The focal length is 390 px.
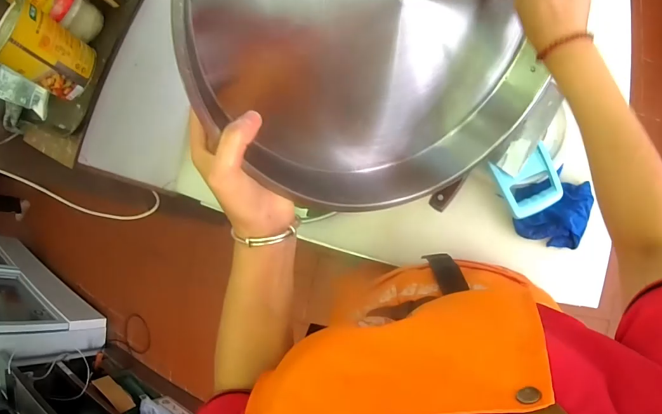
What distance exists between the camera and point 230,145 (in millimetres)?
279

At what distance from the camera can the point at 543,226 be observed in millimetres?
586

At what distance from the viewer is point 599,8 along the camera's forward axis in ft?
2.02

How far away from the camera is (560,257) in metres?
0.58

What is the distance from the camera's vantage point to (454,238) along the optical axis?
0.64 m

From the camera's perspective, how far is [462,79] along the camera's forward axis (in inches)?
16.77

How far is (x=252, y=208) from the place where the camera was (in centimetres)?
30.4

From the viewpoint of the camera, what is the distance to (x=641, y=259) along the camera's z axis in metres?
0.28

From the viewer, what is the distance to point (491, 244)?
620mm
